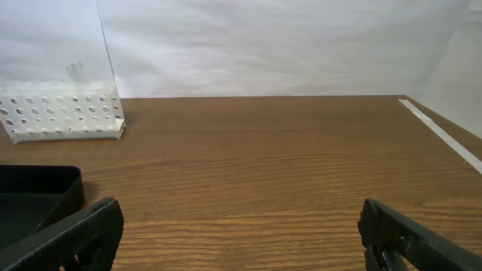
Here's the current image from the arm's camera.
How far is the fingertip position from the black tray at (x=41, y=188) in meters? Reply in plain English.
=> The black tray is 0.349 m away.
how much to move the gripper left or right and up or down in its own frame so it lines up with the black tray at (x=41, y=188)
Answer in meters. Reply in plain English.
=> You'd move 0.268 m to the left and 0.139 m down.
